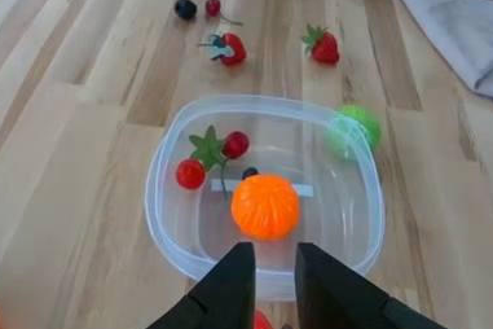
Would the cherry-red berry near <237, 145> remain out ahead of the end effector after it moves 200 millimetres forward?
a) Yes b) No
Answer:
a
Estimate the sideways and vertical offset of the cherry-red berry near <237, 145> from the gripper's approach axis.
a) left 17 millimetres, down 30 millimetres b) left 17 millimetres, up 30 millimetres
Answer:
a
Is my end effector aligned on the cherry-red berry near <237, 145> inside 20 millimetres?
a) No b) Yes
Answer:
a
